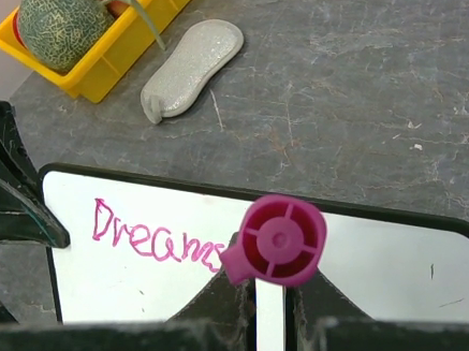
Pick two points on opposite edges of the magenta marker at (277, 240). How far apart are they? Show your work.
Physical size ≈ 1.8 cm
Endpoints: (236, 239), (324, 242)
Size in the image = √((324 − 236)² + (242 − 239)²) = 88 px
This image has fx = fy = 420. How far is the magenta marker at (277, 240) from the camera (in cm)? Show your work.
Distance from the camera = focal length × physical size / size in the image = 420 × 1.8 / 88 = 8.6 cm
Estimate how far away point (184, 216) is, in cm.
25.2
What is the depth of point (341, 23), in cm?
48.3
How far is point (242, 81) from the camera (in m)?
0.495
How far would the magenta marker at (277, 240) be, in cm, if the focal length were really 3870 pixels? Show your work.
Distance from the camera = focal length × physical size / size in the image = 3870 × 1.8 / 88 = 79.2 cm
